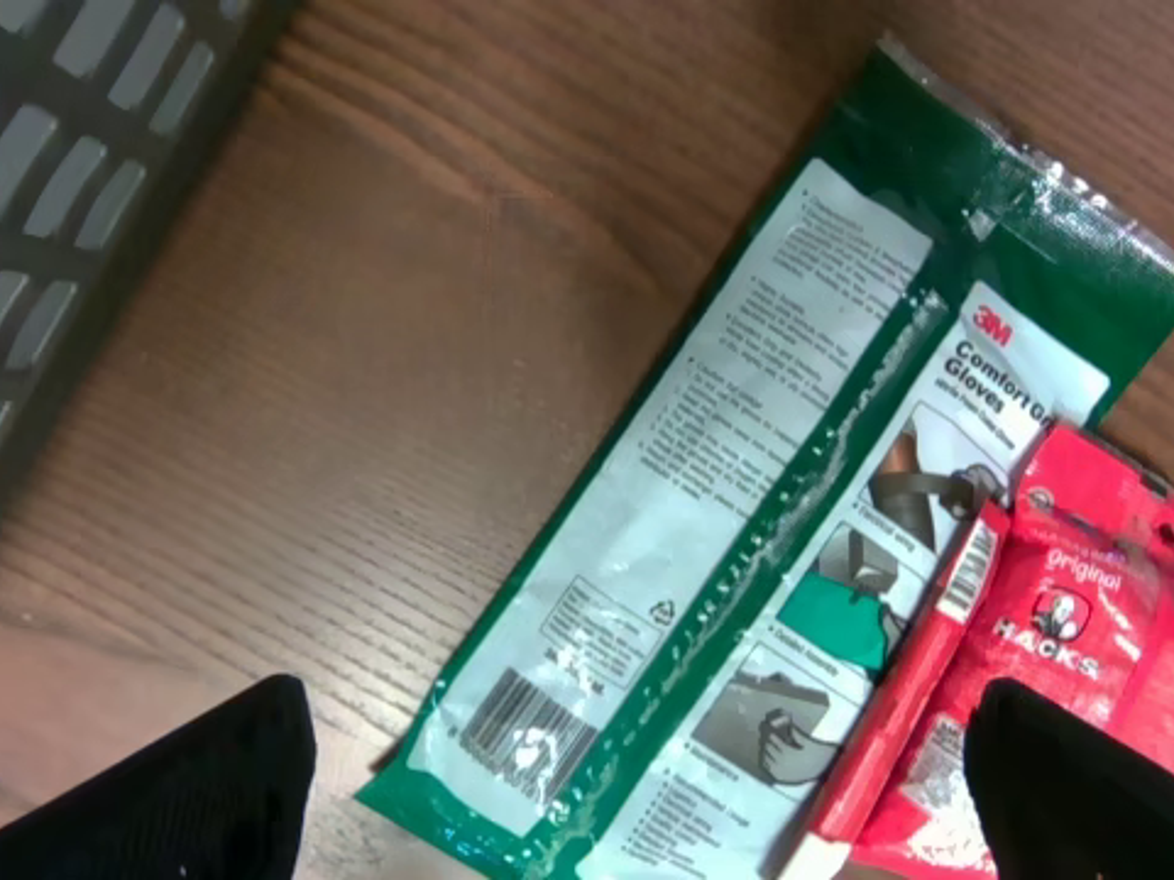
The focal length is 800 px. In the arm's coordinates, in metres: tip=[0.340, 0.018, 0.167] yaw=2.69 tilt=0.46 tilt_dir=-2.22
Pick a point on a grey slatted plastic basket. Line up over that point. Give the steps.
Grey slatted plastic basket: at (37, 108)
Going straight down, the gripper lands at: (582, 540)
Gap right in the picture ≈ -0.115 m
Gap up in the picture ≈ 0.099 m
Picture right, in the arm's axes = (cos(yaw), sin(yaw)) = (cos(2.69), sin(2.69)) = (-0.900, 0.436)
Picture up, in the arm's axes = (-sin(yaw), cos(yaw)) = (-0.436, -0.900)
Move = gap right × picture right + gap up × picture up = -0.115 × (-0.900, 0.436) + 0.099 × (-0.436, -0.900) = (0.060, -0.139) m
Target = tip + move = (0.340, 0.018) + (0.060, -0.139) = (0.400, -0.121) m
Length of the move = √(0.060² + (-0.139)²) = 0.151 m
Lined up before moving (within 0.02 m)? 0.151 ≥ 0.02, so no
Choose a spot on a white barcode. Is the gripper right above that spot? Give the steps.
White barcode: at (527, 741)
Going straight down, the gripper lands at: (582, 540)
Gap right in the picture ≈ -0.017 m
Gap up in the picture ≈ -0.066 m
Picture right, in the arm's axes = (cos(yaw), sin(yaw)) = (cos(2.69), sin(2.69)) = (-0.900, 0.436)
Picture up, in the arm's axes = (-sin(yaw), cos(yaw)) = (-0.436, -0.900)
Move = gap right × picture right + gap up × picture up = -0.017 × (-0.900, 0.436) + (-0.066) × (-0.436, -0.900) = (0.044, 0.052) m
Target = tip + move = (0.340, 0.018) + (0.044, 0.052) = (0.384, 0.070) m
Length of the move = √(0.044² + 0.052²) = 0.068 m
Lined up (within 0.02 m)? 0.068 ≥ 0.02, so no
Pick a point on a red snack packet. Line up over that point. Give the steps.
Red snack packet: at (1131, 614)
Going straight down, the gripper lands at: (582, 540)
Gap right in the picture ≈ 0.172 m
Gap up in the picture ≈ -0.020 m
Picture right, in the arm's axes = (cos(yaw), sin(yaw)) = (cos(2.69), sin(2.69)) = (-0.900, 0.436)
Picture up, in the arm's axes = (-sin(yaw), cos(yaw)) = (-0.436, -0.900)
Move = gap right × picture right + gap up × picture up = 0.172 × (-0.900, 0.436) + (-0.020) × (-0.436, -0.900) = (-0.146, 0.093) m
Target = tip + move = (0.340, 0.018) + (-0.146, 0.093) = (0.194, 0.111) m
Length of the move = √((-0.146)² + 0.093²) = 0.173 m
Lined up before moving (within 0.02 m)? 0.173 ≥ 0.02, so no
